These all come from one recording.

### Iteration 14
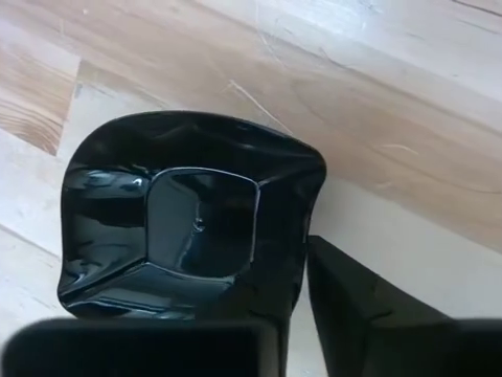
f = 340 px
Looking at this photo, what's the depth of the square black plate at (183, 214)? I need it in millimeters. ~105 mm.
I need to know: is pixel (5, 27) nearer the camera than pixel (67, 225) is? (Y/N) N.
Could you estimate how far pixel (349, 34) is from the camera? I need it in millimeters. ~114 mm.
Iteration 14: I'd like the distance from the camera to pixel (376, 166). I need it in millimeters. ~119 mm.
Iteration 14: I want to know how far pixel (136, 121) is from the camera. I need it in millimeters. ~104 mm.

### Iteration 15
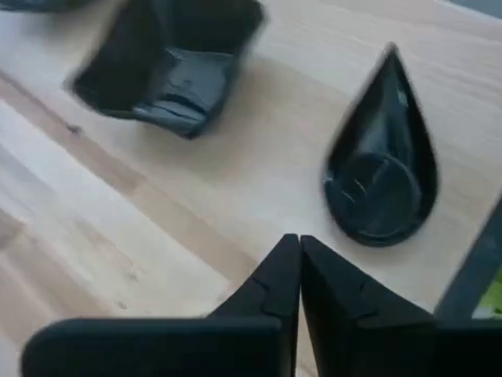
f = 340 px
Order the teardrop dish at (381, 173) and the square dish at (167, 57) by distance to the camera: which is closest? The teardrop dish.
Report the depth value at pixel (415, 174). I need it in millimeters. ~151 mm.
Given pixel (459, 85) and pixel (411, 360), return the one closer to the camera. Pixel (411, 360).
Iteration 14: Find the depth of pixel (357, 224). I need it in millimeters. ~124 mm.
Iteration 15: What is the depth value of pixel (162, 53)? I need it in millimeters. ~220 mm.
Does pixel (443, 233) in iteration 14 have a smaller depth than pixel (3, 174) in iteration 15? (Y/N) Y.
